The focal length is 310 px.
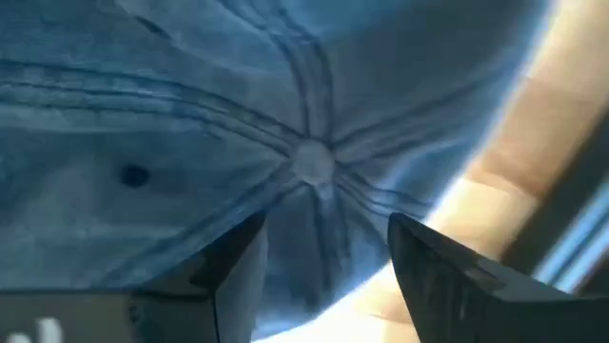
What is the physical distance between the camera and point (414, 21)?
0.11m

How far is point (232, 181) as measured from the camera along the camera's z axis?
123 millimetres

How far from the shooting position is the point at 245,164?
121mm

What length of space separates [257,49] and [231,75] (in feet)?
0.04

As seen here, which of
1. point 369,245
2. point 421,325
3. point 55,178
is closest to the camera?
point 421,325

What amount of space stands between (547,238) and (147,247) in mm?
188

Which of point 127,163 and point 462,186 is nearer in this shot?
point 127,163

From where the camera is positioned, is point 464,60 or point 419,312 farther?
point 464,60

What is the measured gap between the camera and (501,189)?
145 mm

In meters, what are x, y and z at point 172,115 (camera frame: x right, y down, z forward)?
(-0.047, -0.020, 0.110)

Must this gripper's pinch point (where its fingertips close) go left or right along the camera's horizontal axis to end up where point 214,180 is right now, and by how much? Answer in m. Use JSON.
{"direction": "left", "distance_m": 0.046}

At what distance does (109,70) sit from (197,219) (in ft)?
0.20

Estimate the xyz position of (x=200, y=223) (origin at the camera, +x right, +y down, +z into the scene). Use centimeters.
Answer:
(-4.2, 2.0, 12.3)

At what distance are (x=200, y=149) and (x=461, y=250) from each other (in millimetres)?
92

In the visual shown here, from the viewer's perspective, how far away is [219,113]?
11.2 cm

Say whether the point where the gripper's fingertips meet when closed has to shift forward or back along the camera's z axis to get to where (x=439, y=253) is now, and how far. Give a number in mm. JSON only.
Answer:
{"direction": "back", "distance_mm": 39}

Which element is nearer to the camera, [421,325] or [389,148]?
[421,325]

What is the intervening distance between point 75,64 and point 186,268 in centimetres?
8.0

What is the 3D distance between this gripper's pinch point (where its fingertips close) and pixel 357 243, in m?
0.03

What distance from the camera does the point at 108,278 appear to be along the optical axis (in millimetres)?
119

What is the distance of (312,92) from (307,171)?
3.1 cm

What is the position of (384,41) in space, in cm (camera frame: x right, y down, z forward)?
(2.9, -4.7, 11.2)

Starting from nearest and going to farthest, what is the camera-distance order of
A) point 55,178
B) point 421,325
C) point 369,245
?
point 421,325 → point 55,178 → point 369,245

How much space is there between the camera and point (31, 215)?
10.9 cm

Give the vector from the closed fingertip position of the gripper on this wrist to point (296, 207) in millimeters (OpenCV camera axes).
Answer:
(-14, -4, 19)

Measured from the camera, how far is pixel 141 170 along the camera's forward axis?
115 millimetres

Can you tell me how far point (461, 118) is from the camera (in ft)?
0.42
